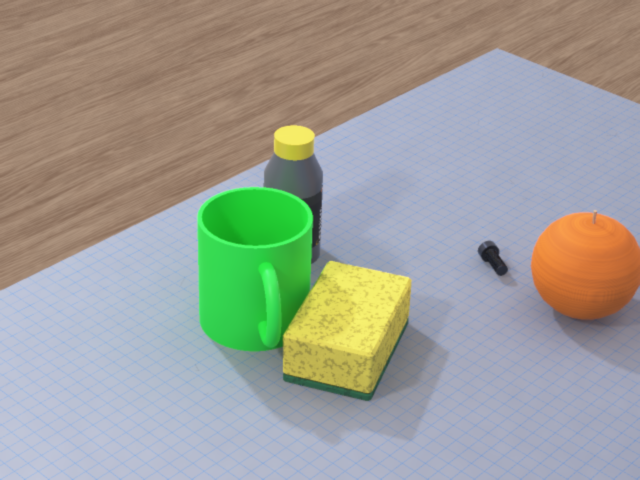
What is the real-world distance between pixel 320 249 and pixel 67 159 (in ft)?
6.708

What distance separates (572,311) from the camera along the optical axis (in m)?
1.017

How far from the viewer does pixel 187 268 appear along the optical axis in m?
1.084

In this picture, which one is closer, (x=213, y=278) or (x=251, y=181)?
(x=213, y=278)

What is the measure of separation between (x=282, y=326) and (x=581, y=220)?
0.230 meters

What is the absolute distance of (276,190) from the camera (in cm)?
101.5

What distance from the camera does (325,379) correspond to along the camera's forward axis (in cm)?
95.7

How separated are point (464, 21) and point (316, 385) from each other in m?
2.897

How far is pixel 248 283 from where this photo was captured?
96.7 centimetres

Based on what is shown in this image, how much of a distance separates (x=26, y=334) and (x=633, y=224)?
498 millimetres

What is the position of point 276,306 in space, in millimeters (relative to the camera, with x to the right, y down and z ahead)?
(-29, 44, 939)

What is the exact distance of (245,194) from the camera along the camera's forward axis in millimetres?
1017

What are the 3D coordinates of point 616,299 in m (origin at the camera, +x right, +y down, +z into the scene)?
(0.212, 0.043, 1.008)

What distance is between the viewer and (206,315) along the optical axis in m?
1.003

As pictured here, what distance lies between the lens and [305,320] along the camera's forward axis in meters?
0.963

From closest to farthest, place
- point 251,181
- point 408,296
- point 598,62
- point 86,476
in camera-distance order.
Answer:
point 86,476 < point 408,296 < point 251,181 < point 598,62

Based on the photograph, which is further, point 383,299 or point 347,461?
point 383,299
